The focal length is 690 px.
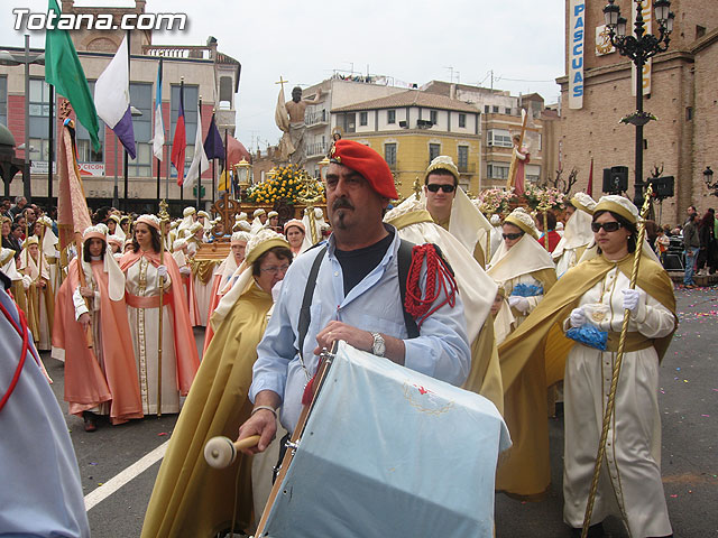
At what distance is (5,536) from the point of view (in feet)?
5.39

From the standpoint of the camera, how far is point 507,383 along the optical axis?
4.80m

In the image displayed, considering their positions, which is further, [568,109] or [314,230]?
[568,109]

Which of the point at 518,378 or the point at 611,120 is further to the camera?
the point at 611,120

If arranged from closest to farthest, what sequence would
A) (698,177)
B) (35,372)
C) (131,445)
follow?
(35,372) < (131,445) < (698,177)

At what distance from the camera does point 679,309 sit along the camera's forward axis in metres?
14.6

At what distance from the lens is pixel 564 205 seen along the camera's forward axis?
1012 cm

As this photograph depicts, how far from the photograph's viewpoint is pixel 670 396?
25.3 ft

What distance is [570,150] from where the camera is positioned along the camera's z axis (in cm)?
4388

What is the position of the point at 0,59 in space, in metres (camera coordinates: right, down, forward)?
(-7.35, -4.29, 14.14)

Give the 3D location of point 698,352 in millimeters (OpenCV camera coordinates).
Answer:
(4969, 1224, 10094)

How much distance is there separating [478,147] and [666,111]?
34.0 metres

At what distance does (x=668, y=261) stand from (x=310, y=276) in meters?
22.7

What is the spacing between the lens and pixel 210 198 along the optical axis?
41.9 meters

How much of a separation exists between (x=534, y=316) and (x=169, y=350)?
4.19 metres

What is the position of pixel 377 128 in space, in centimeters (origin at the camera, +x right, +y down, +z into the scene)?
(180, -1366, 6688)

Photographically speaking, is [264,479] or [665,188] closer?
[264,479]

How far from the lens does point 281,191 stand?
651 inches

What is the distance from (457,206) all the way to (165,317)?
3.86 metres

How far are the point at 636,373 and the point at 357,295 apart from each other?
8.01 ft

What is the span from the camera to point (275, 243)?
4.50 metres

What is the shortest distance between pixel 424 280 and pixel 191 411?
1.87 meters

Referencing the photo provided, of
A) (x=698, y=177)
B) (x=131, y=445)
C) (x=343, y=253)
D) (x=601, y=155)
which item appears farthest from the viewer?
(x=601, y=155)
